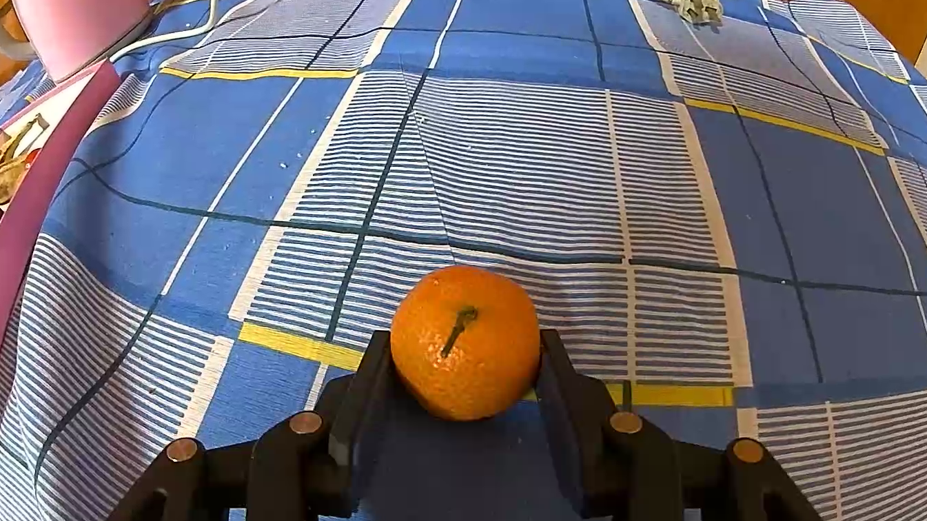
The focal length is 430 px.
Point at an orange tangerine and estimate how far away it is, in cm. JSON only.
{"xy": [464, 342], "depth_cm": 9.6}
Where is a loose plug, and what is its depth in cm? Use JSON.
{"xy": [697, 7], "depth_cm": 25.1}
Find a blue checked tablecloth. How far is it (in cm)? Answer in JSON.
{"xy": [542, 149], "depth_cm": 17.5}
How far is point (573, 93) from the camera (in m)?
0.20
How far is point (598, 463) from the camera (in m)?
0.07
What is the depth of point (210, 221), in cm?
15.8
